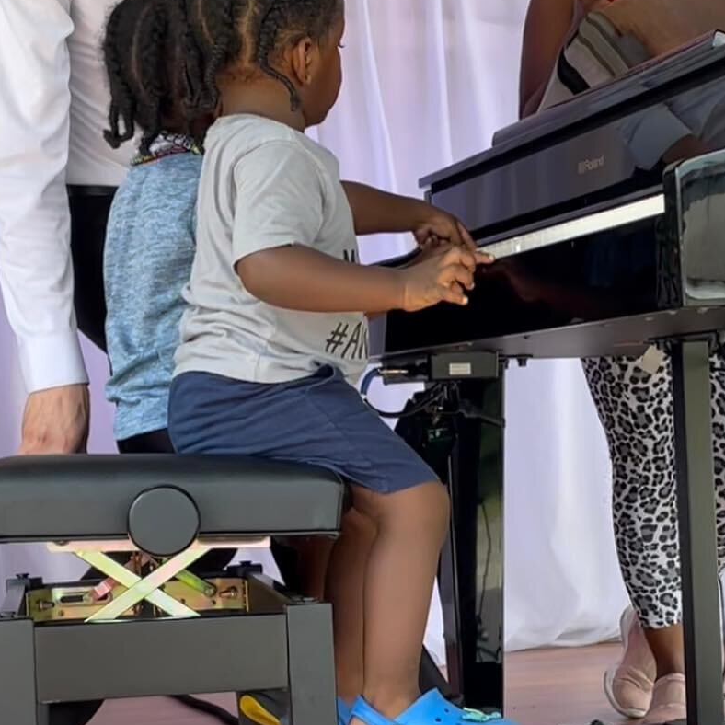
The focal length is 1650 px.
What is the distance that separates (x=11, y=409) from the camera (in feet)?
13.8

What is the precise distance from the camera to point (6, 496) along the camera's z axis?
1.61 metres

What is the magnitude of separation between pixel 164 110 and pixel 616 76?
58cm

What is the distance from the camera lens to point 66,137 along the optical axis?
2398 mm

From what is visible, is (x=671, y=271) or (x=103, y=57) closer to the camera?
(x=671, y=271)

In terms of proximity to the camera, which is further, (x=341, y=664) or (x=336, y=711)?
(x=341, y=664)

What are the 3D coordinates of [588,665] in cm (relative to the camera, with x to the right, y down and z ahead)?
(57, 77, 418)

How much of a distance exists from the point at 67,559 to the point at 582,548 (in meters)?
1.41

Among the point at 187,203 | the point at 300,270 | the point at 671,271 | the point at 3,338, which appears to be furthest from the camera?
the point at 3,338

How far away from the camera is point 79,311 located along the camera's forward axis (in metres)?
2.55

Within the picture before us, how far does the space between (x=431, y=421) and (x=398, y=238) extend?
2.04 meters

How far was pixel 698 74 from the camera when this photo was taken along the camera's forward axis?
1.65 metres

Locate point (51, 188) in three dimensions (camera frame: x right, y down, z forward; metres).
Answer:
(-0.44, -0.25, 2.37)

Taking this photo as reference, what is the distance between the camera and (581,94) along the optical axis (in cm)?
208

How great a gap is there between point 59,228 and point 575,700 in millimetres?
1834

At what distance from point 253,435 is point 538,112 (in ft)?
2.03

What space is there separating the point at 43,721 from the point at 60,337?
0.60 meters

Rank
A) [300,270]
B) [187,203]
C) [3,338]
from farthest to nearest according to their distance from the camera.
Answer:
[3,338] → [187,203] → [300,270]

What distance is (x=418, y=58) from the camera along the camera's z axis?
4.56 metres

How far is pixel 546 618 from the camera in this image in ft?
14.9

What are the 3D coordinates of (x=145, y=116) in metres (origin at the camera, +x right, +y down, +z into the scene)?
(-0.28, -0.32, 2.15)

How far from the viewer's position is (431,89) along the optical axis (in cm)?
454
